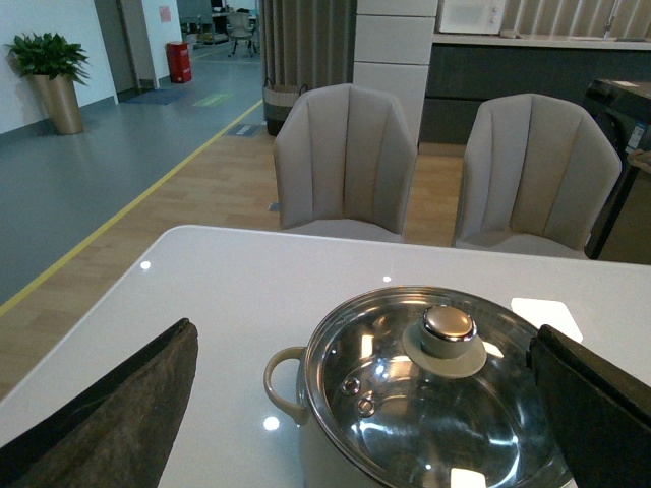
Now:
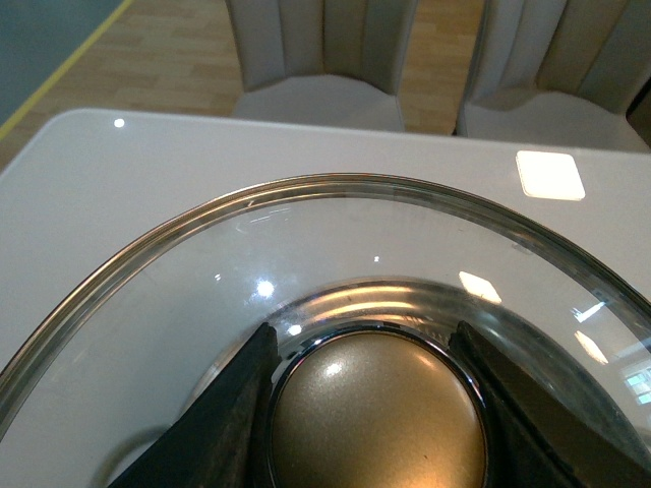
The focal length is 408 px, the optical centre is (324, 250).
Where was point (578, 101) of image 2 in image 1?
[544, 240]
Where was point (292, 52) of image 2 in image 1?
[320, 201]
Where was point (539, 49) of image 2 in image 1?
[508, 203]
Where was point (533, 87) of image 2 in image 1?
[508, 230]
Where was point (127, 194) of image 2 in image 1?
[223, 275]
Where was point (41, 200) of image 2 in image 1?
[163, 277]
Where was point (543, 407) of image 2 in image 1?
on the gripper
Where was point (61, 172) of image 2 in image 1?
[176, 261]
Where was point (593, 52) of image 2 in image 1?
[548, 205]
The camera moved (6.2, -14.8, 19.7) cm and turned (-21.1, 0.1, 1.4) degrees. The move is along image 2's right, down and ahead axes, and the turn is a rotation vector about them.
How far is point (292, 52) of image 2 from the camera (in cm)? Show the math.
Match in image 1: (320, 201)
Lens distortion: small
Corrected for the turn = (320, 201) rotated by (21.1, -0.1, -1.4) degrees = (315, 34)
Parallax in x = 315 - 292 = 23 px
Pixels from centre = 315 - 324 = -9 px
Depth = (focal length × move right - pixels from centre × move ahead) / parallax = (408 × 6.2 - (-9) × 19.7) / 23 = (2529.6 - (-177.3)) / 23 = 2706.9 / 23 = 117.7 cm
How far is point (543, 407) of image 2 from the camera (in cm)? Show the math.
Match in image 1: it moves with the camera, so can't triangulate
Estimated depth ≈ 7.0 cm
